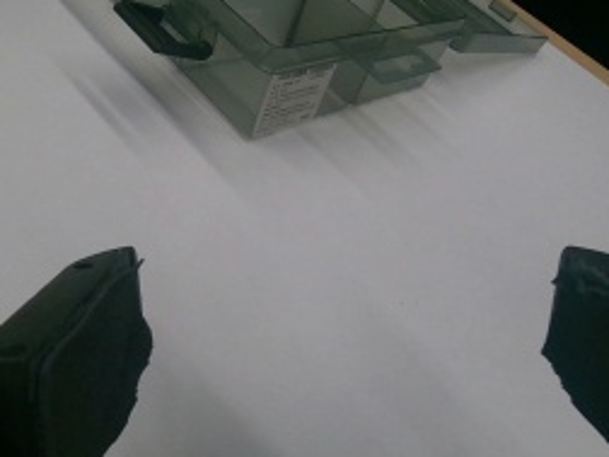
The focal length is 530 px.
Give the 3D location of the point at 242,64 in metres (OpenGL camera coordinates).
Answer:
(-0.022, 0.059, -0.192)

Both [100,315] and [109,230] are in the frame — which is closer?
[100,315]

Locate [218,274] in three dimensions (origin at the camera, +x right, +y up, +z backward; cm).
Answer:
(-2.6, -1.4, -16.1)

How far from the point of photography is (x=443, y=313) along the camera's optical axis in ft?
0.596

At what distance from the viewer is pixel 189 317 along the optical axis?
147 mm

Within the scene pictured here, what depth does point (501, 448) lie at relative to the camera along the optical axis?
154 millimetres

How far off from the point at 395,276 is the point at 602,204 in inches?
5.85

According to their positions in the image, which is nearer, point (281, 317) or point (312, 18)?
point (281, 317)

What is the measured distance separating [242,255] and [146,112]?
0.235ft

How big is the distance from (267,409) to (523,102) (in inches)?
10.05

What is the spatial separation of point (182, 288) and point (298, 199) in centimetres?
6.0

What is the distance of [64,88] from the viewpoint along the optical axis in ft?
0.627

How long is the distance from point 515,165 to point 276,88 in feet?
0.454

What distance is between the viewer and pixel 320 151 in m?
0.218

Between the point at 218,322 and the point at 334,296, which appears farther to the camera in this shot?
the point at 334,296

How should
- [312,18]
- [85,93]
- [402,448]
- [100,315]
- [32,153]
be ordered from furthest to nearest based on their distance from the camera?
1. [312,18]
2. [85,93]
3. [32,153]
4. [402,448]
5. [100,315]

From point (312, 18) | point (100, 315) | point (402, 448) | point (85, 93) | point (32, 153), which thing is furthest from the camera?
point (312, 18)

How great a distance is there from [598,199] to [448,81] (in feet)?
0.333

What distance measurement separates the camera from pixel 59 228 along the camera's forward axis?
0.499ft

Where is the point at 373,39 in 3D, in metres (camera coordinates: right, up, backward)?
(0.027, 0.074, -0.209)

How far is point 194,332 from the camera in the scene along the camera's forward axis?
0.145 metres

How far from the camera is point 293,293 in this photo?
0.165m

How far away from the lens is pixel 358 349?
0.160m
